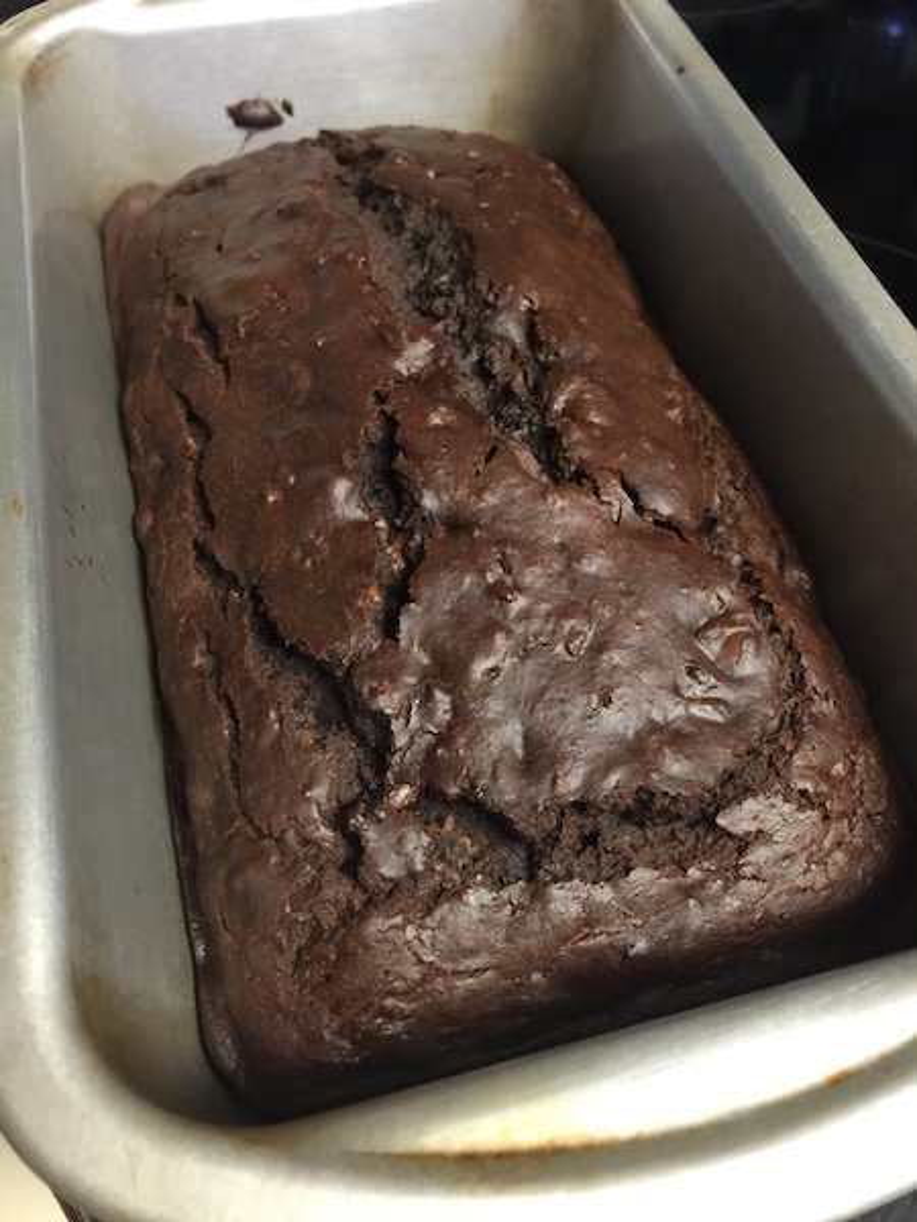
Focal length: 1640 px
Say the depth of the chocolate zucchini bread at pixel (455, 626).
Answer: about 295 mm
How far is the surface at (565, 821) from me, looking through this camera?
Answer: about 289 mm
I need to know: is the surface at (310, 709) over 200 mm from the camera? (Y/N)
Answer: Y
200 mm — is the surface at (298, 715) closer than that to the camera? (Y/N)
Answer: N
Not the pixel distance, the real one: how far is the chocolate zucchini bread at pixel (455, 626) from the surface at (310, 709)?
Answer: about 32 mm
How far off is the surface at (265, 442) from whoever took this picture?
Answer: about 326 mm
